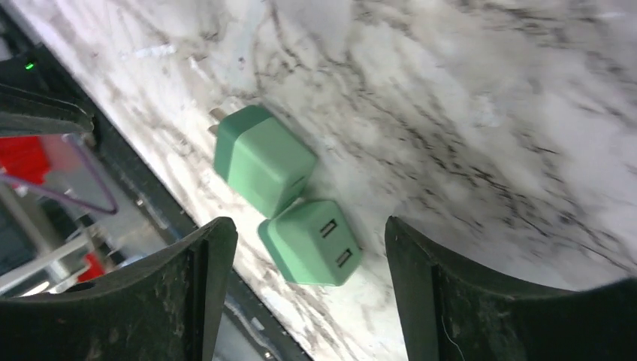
How far off is the green plug at (306, 236) from the hand's fingertips? Answer in centimeters. Answer: Approximately 1.2 cm.
